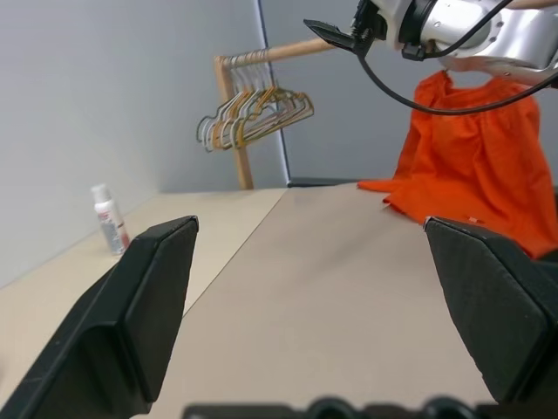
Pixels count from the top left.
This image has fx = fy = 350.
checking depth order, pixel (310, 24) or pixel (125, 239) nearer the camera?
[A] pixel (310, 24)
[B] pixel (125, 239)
A
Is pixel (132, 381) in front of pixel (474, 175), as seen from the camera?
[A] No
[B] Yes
B
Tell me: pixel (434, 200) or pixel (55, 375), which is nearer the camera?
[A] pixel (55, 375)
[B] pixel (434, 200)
A
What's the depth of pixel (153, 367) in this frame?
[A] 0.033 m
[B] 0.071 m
B
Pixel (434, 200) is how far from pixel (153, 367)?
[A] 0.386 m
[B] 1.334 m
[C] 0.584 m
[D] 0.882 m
C
